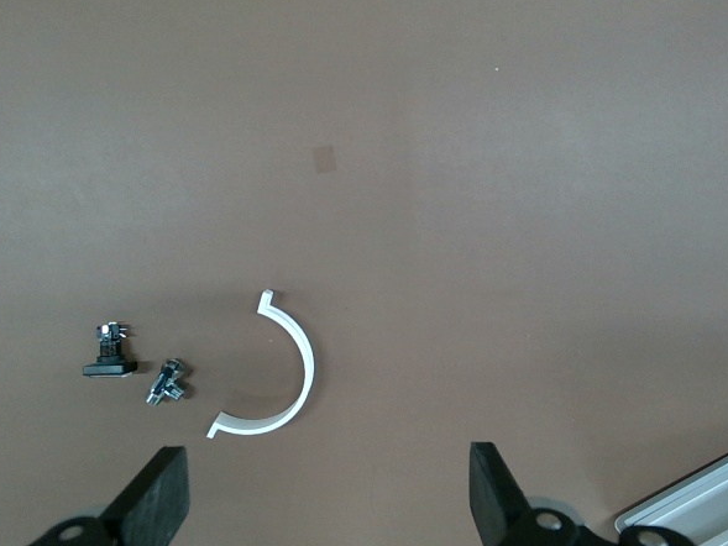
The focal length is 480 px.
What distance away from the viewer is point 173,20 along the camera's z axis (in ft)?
1.766

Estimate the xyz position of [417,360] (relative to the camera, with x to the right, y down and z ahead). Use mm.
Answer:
(64, 104, 575)

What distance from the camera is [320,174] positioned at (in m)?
0.553

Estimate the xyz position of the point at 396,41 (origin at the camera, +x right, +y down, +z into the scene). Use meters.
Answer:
(0.036, -0.257, 0.531)

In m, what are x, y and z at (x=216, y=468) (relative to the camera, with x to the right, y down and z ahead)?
(-0.187, 0.249, 0.604)

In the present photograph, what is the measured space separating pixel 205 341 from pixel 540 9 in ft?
1.771

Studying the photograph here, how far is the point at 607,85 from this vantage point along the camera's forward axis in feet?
1.727

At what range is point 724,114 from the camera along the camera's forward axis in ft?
1.721

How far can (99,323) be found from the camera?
0.587m

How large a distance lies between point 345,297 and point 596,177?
317mm

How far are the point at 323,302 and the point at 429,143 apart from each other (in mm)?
220

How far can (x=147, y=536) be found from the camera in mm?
122

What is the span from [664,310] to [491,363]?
208 mm

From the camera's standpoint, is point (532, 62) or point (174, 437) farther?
point (174, 437)

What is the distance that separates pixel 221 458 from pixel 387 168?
0.414m

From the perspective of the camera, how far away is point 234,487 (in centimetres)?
60.6

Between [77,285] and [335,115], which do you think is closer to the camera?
[335,115]

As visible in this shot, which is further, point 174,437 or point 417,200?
point 174,437

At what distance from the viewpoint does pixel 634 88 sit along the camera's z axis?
525 millimetres

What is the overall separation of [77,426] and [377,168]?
0.500m

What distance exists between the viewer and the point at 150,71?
1.792 feet
